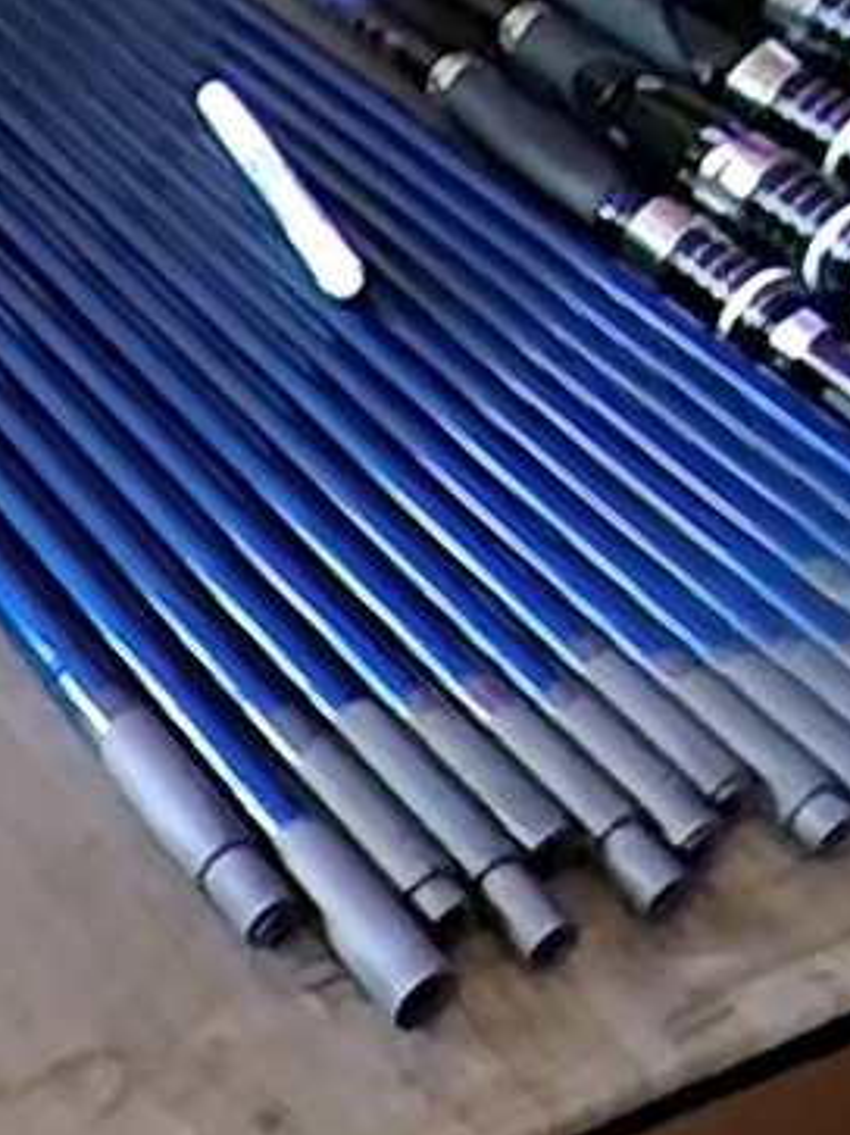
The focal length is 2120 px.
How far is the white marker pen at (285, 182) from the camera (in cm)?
64.4
